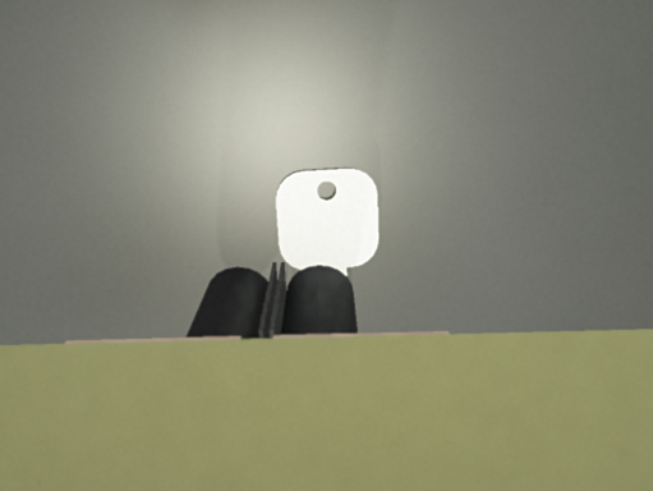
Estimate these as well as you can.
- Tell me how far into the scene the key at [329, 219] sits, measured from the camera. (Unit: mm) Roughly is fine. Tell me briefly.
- That's 102 millimeters.
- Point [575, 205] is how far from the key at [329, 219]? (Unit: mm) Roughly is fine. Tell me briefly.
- approx 54 millimeters
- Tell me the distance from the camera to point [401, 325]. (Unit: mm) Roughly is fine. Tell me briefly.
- That's 114 millimeters.
